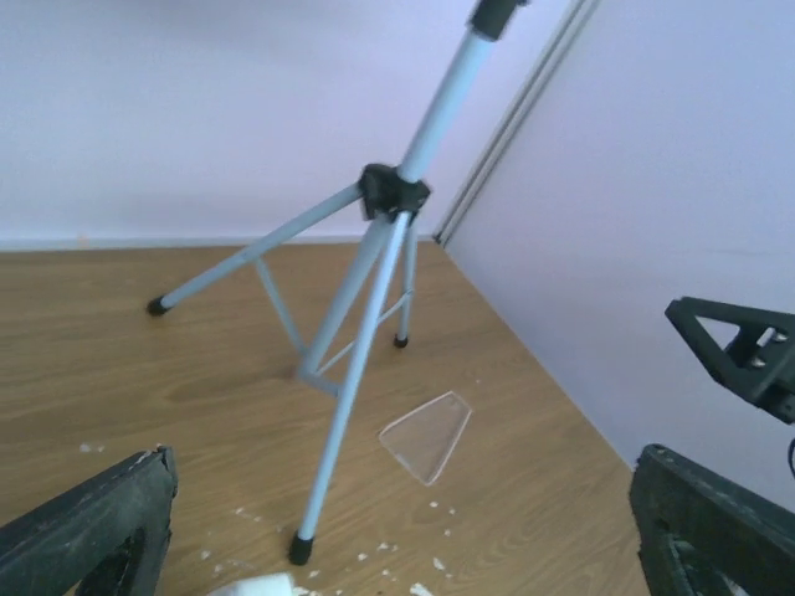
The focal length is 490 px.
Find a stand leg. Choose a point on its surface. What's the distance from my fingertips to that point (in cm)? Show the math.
Where the fingertips would meet: at (399, 477), depth ≈ 9.5 cm
Stand leg: at (302, 540), depth ≈ 40.9 cm
Ahead = object depth − fingertip depth = 40.9 − 9.5 = 31.4 cm
Right of the fingertips ≈ -7.9 cm
Down from the fingertips ≈ 16.6 cm
Total distance = √(ahead² + right² + down²) = √(31.4² + (-7.9)² + 16.6²) = 36.4 cm
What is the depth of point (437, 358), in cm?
70.1
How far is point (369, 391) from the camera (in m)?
0.60
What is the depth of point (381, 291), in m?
0.39
